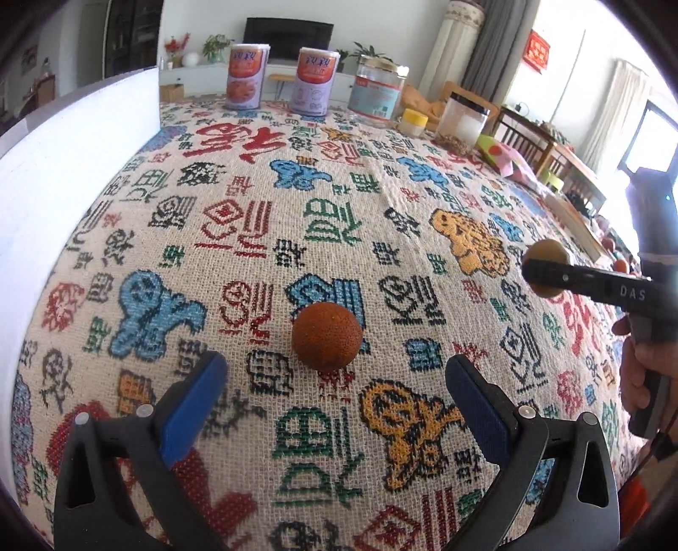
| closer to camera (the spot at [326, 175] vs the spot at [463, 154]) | the spot at [326, 175] |
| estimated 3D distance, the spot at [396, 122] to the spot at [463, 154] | 14.4cm |
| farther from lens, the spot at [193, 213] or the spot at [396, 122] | the spot at [396, 122] |
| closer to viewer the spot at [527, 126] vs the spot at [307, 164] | the spot at [307, 164] |
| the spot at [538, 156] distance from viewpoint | 142.0cm |
